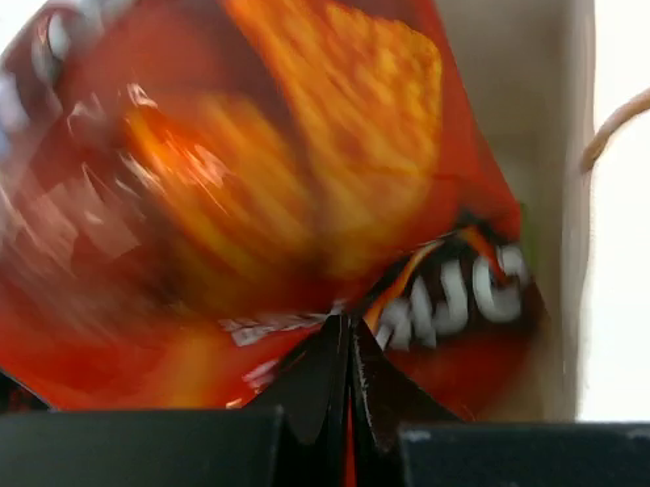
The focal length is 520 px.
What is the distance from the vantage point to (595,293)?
0.35 metres

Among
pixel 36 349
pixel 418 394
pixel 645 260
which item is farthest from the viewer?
pixel 645 260

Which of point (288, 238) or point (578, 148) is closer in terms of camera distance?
point (288, 238)

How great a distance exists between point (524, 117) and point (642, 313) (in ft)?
0.53

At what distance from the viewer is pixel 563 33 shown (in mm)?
364

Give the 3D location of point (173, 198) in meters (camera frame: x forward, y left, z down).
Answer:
(0.113, 0.033, -0.010)

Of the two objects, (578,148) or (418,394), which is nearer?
(418,394)

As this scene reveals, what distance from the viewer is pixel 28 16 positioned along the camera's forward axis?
54.0 centimetres

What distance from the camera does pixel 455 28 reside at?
388 mm

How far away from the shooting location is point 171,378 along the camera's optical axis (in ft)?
0.46

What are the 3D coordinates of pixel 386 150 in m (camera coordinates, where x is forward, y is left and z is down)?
(0.121, -0.015, -0.022)

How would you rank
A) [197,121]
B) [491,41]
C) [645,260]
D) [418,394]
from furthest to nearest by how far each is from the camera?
[491,41] > [645,260] > [197,121] > [418,394]

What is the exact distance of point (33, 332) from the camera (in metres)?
0.14

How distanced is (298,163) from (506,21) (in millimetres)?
331

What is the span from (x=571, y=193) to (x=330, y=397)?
330 millimetres

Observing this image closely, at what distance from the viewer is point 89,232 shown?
12.2 centimetres

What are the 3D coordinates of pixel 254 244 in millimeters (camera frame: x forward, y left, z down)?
(118, 16, 0)

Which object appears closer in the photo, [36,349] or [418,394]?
[418,394]

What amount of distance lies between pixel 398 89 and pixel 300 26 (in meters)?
0.03

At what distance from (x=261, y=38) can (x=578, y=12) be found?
1.105 feet

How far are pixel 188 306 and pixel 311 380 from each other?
0.05 metres

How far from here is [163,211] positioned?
0.377 ft

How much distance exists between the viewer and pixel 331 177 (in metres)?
0.12
